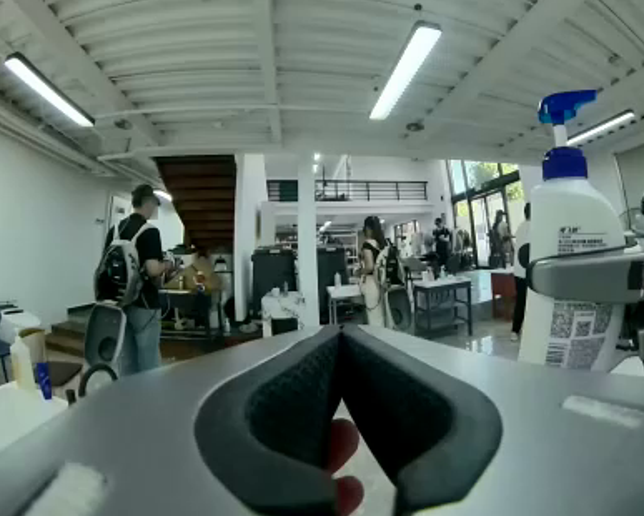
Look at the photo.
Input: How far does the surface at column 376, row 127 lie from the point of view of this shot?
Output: 2.96 meters
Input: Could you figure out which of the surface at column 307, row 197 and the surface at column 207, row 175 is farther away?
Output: the surface at column 207, row 175
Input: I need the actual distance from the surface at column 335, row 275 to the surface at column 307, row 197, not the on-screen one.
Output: 1.07 meters
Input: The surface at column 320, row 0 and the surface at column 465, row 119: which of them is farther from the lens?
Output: the surface at column 465, row 119
